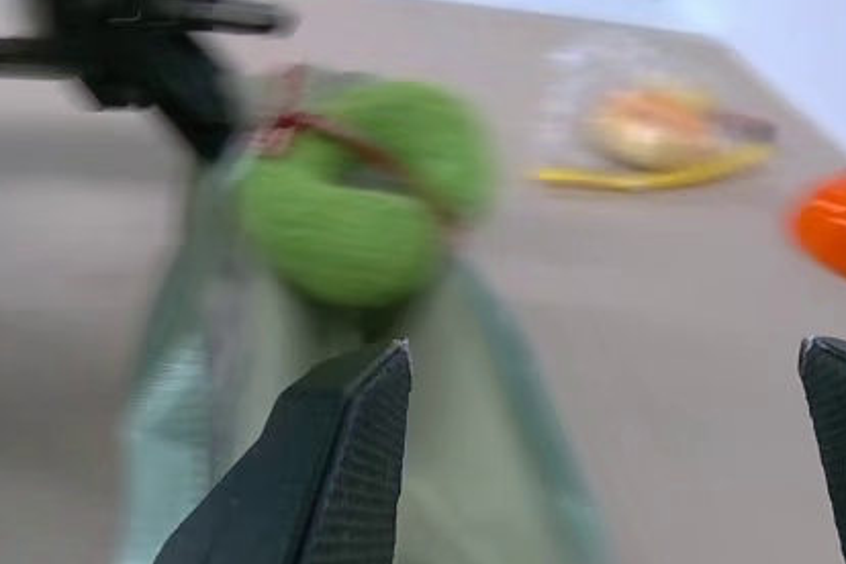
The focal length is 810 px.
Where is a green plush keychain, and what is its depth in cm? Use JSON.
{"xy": [356, 242], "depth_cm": 22.1}
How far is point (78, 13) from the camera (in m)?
0.290
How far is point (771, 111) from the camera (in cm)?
80.5
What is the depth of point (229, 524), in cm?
6.5
